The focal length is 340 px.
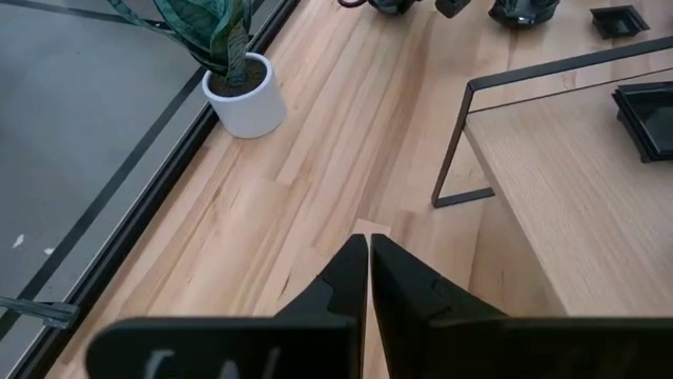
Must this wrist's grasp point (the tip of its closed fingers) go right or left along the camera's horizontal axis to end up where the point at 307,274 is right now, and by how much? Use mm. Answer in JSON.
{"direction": "left", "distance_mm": 45}

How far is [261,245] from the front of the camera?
0.398m

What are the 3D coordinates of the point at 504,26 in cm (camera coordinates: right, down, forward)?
(26.9, -27.1, 55.1)

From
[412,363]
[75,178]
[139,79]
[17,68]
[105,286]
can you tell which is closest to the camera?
[412,363]

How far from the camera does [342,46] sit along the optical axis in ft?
1.858

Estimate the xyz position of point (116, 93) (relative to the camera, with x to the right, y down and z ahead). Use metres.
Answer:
(-1.343, -0.600, 2.030)

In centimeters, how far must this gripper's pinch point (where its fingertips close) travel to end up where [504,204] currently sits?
16.7

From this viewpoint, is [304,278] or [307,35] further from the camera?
[307,35]

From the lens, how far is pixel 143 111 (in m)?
1.913

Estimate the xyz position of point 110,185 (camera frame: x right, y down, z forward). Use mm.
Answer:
(-1090, -34, 1612)

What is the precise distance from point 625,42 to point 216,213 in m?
0.636

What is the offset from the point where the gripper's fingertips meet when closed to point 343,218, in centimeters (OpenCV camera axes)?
(-0.5, 1.1, 29.5)

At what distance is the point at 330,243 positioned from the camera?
0.390 metres

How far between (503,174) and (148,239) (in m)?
0.401

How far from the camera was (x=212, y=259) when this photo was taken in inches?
15.58

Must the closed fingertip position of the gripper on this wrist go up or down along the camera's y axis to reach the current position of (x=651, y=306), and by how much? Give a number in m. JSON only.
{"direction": "down", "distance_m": 0.045}

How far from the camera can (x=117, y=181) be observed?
1.628m

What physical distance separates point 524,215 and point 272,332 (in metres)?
0.232

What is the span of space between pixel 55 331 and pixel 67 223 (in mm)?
1512

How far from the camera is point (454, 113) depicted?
46.8 centimetres

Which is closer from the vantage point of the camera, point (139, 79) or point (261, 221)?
point (261, 221)

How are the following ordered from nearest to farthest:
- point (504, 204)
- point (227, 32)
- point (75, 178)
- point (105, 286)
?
point (504, 204) < point (227, 32) < point (105, 286) < point (75, 178)

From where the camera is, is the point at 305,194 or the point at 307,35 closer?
the point at 305,194

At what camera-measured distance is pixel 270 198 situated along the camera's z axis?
0.430 metres

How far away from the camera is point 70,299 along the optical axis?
1.208 feet

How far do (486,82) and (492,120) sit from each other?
36mm

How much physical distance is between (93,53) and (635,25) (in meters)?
2.833
